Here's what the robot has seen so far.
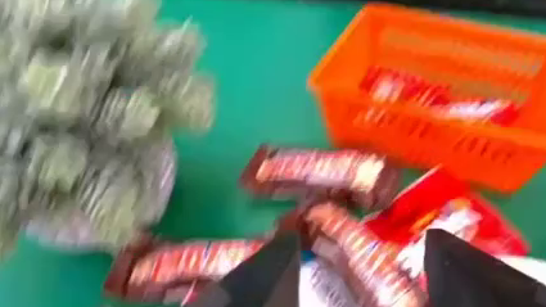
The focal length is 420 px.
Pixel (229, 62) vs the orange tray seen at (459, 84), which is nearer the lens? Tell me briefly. It's the orange tray seen at (459, 84).
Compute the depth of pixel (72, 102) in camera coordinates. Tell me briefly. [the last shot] Approximately 154 millimeters.
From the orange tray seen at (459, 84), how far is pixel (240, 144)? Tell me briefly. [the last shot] My estimate is 180 millimeters.
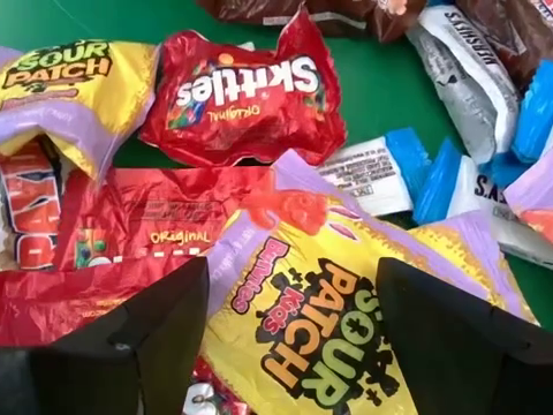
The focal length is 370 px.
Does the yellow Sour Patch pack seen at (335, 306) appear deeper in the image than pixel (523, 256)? No.
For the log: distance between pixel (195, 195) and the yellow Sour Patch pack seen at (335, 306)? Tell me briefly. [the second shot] Just about 60 millimeters.
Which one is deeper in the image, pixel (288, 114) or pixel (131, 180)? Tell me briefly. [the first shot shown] Pixel (288, 114) is further away.
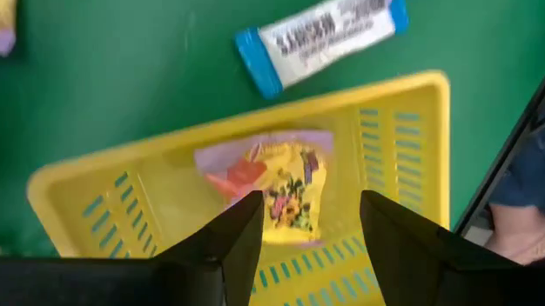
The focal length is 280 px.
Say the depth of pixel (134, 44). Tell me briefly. Somewhere near 130 millimeters.
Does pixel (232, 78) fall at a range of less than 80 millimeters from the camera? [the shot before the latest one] No.
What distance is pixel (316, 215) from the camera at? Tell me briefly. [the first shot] The depth is 227 millimeters.
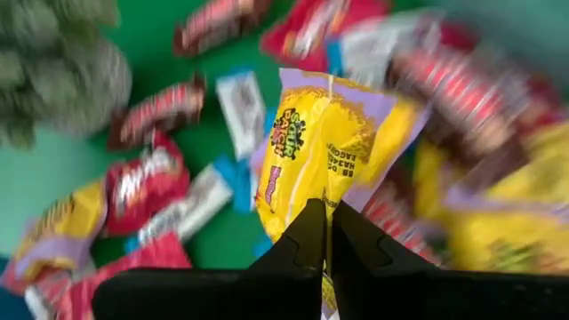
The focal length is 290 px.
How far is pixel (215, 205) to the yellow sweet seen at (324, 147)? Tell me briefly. My estimate is 108 millimeters.
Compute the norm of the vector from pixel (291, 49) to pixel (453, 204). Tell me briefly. Straight line: 155 millimeters.
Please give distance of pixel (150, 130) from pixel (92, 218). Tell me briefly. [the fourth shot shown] My estimate is 75 millimeters.
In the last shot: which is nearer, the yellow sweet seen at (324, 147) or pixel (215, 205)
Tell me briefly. The yellow sweet seen at (324, 147) sits closer.
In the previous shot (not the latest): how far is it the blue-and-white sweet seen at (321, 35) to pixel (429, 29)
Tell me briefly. Somewhere around 79 millimeters.
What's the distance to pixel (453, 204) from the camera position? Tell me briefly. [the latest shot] Somewhere near 147 millimeters.
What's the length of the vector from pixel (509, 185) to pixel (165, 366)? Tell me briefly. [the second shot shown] Around 122 millimeters.
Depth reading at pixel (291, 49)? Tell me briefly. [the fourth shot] Pixel (291, 49) sits about 221 millimeters away.
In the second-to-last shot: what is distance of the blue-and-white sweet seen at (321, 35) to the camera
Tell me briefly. Its depth is about 140 millimeters.
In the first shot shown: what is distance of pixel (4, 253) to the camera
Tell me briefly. It's roughly 173 millimeters from the lens.
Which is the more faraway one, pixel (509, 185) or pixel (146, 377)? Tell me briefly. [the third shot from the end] I think pixel (509, 185).
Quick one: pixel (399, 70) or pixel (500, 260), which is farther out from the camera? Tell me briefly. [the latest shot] Pixel (399, 70).
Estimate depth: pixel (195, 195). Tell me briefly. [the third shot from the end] Roughly 129 millimeters from the viewpoint.
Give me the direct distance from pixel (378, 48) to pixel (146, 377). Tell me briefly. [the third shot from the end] Around 156 millimeters.
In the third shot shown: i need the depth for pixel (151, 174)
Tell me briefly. Around 147 millimeters.
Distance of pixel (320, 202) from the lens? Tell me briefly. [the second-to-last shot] I'd say 177 millimeters.
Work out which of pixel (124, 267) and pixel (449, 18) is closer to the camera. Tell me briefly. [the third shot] I'd say pixel (124, 267).
